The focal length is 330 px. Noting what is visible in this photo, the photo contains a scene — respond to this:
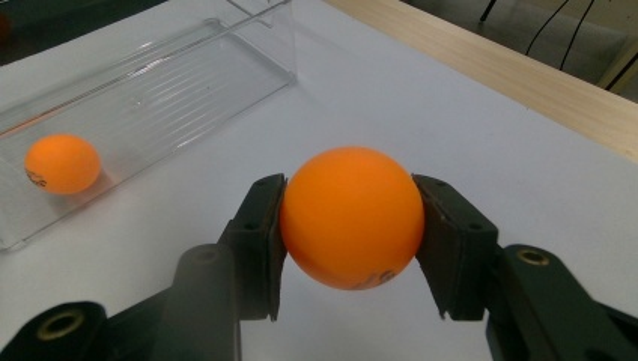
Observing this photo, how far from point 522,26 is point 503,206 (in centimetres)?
165.1

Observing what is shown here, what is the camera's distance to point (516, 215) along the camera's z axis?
21.4 cm

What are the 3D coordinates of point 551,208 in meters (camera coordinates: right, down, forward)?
(0.155, 0.019, 0.216)

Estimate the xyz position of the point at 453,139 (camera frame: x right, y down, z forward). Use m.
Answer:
(0.105, -0.032, 0.254)

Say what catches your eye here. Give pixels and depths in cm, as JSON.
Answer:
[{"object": "held ball", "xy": [351, 217], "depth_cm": 7.5}, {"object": "tray", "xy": [62, 163], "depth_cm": 20.5}]

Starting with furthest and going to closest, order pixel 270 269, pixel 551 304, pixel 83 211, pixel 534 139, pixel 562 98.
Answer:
pixel 562 98, pixel 534 139, pixel 83 211, pixel 270 269, pixel 551 304

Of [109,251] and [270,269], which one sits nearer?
[270,269]

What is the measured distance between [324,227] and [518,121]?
0.825 ft

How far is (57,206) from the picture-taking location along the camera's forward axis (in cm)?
22.9

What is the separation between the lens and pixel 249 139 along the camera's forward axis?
26.3 centimetres

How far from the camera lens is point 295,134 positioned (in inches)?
10.40

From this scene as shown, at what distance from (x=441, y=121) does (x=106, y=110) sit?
0.29m

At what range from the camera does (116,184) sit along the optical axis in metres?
0.24

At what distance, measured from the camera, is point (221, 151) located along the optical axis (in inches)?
10.12

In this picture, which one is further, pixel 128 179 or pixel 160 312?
pixel 128 179

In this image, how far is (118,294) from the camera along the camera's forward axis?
0.19 metres

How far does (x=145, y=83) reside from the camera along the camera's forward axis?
1.000ft

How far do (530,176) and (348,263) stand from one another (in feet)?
0.70
